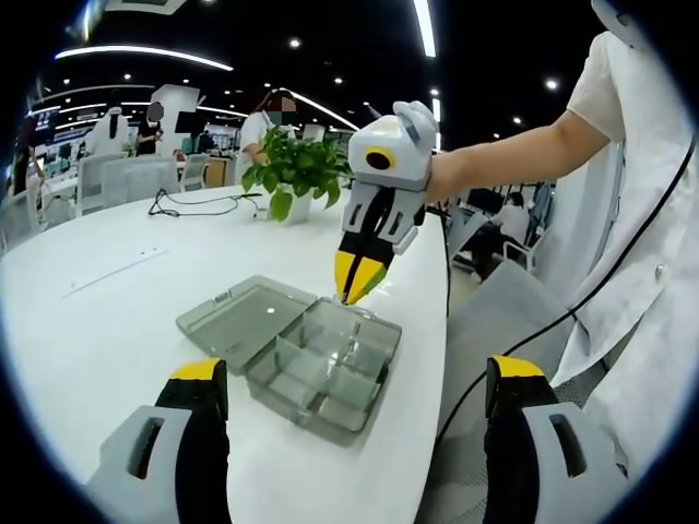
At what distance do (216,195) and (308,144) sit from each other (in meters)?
0.556

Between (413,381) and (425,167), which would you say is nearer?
(425,167)

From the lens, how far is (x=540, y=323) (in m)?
0.197

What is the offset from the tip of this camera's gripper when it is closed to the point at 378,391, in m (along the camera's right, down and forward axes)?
(0.019, 0.064, 0.074)

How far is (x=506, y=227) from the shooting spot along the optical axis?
2181mm

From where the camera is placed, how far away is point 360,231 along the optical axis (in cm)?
22.3

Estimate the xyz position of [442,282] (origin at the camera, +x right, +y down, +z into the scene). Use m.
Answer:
(0.221, 0.054, 0.546)

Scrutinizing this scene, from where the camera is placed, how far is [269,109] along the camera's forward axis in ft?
4.344

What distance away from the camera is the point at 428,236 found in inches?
38.07

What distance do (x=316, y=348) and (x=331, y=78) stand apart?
5005mm

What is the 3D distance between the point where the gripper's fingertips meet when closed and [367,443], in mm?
124

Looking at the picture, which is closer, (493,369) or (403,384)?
(493,369)

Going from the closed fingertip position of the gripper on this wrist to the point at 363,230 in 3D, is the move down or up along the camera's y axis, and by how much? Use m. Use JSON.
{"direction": "up", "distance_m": 0.088}

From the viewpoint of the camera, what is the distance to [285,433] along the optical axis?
157 millimetres

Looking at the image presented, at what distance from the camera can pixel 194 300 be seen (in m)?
0.282

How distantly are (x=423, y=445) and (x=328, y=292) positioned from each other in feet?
0.954

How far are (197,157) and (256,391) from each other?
9.409ft

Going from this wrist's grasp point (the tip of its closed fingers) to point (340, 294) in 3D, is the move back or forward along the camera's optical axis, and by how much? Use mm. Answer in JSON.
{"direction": "forward", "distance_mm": 94}

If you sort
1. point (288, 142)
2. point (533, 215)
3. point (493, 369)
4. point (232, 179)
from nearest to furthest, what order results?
point (493, 369)
point (288, 142)
point (533, 215)
point (232, 179)

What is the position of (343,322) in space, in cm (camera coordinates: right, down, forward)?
(-1.5, 8.2, 29.8)

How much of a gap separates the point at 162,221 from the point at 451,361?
80.1 centimetres

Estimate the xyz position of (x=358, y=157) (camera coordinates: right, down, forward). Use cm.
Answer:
(0.4, -9.4, 19.7)

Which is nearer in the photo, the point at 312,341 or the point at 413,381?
the point at 413,381

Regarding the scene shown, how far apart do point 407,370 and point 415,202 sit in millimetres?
205

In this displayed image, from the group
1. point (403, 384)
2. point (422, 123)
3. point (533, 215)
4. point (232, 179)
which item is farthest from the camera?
point (232, 179)

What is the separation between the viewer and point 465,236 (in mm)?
1291

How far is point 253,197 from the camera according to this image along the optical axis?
95.1 centimetres
